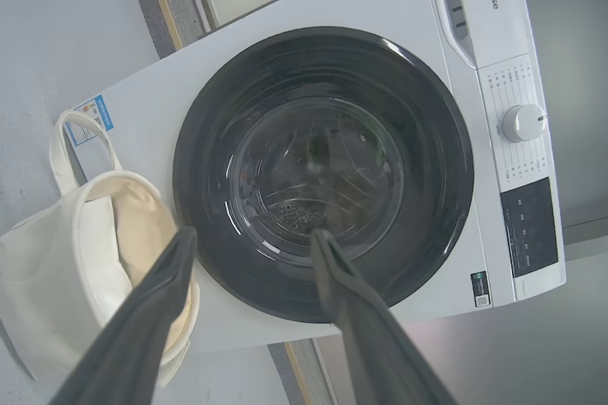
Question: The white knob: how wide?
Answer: 0.061 m

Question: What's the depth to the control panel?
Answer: 0.459 m

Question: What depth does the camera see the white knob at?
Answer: 0.406 m

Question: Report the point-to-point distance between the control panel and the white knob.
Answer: 0.189 m

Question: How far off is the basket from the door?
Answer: 0.569 m

